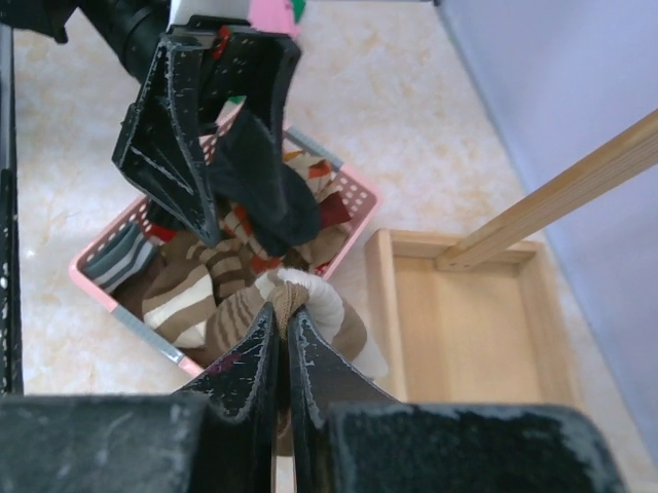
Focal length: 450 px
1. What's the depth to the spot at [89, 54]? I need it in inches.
23.8 in
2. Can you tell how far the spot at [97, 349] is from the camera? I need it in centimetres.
45.8 cm
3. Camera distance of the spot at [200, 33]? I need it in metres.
0.247 m
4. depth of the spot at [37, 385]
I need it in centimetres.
42.9 cm
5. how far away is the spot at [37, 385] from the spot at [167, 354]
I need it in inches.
6.2 in
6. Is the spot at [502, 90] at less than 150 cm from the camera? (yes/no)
yes
